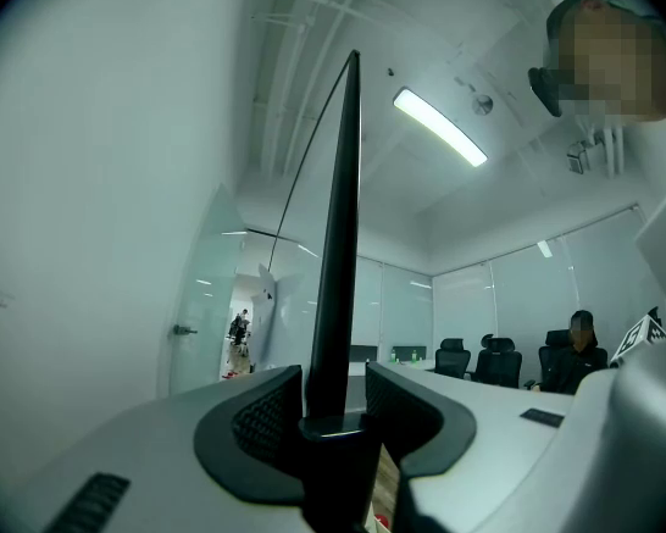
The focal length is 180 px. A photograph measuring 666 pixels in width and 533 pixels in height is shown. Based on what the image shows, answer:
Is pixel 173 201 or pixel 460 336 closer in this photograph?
pixel 173 201

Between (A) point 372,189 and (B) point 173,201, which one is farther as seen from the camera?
(A) point 372,189

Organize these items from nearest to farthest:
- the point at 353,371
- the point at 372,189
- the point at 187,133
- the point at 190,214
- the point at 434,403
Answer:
the point at 434,403 < the point at 187,133 < the point at 190,214 < the point at 353,371 < the point at 372,189

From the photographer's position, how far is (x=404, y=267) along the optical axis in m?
3.13

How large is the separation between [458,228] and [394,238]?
3.942ft

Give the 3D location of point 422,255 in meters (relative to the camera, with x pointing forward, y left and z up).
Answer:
(3.406, -1.751, 0.227)

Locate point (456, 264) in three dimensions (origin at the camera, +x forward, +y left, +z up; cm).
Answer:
(291.0, -218.1, 6.4)

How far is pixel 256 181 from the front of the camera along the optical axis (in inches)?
97.69

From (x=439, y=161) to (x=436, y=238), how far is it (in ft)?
5.02

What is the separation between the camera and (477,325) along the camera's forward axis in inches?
92.25

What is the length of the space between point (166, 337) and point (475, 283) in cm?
376.9

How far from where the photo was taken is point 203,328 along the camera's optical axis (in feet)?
4.71

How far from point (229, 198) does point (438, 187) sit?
10.371 feet

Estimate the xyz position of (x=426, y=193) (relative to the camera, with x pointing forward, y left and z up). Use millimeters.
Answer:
(3019, -1671, 1328)

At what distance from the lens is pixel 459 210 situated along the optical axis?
2.98 m

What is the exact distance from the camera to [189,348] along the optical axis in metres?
1.19

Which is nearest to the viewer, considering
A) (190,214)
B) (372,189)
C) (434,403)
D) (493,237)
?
(434,403)

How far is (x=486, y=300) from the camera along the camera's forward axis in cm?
231.4

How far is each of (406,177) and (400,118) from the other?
104.1 cm

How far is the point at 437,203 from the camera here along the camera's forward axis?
3.28 metres

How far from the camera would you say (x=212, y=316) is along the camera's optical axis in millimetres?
1612

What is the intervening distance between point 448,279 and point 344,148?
357.3 centimetres
